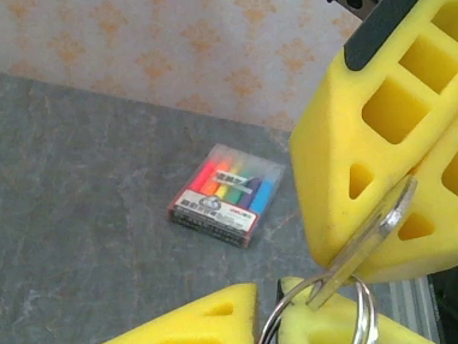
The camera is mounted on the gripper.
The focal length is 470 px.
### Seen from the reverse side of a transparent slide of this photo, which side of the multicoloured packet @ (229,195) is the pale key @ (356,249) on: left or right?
Left.

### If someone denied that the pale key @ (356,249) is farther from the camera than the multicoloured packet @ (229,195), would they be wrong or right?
Right.

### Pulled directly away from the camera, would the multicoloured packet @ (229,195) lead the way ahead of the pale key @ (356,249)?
Yes.

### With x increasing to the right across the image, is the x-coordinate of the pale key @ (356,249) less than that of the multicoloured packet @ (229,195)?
No.

